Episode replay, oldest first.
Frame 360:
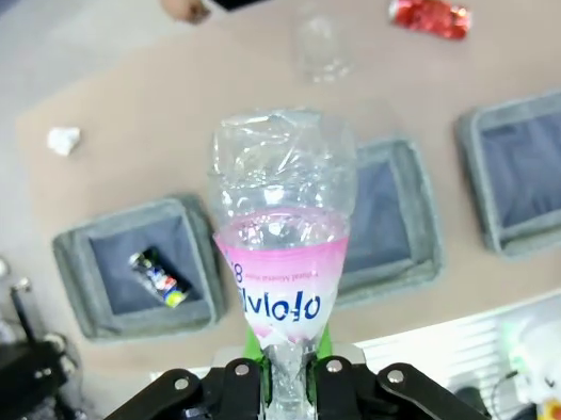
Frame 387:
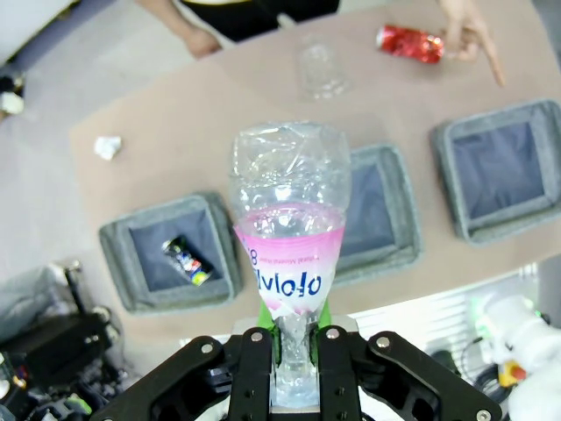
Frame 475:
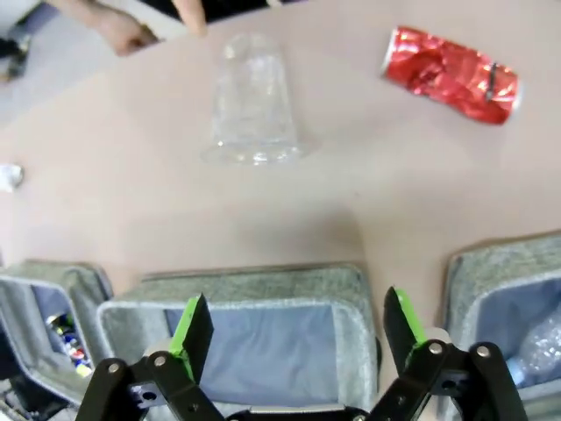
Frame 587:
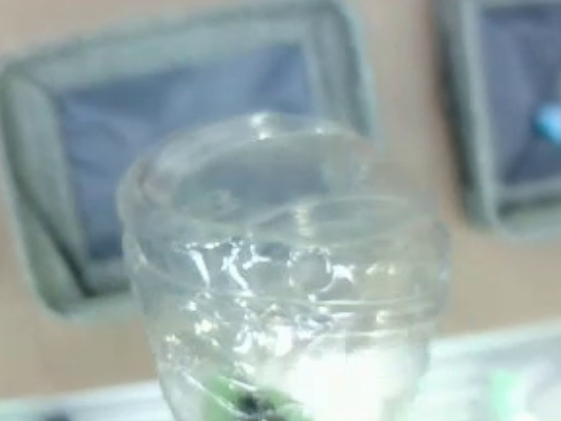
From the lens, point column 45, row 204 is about 0.574 m away.
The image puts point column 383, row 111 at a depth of 0.604 m.
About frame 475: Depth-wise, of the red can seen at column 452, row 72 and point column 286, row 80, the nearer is the red can seen at column 452, row 72.
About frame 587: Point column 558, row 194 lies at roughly 0.616 m from the camera.
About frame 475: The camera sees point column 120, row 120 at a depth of 0.361 m.
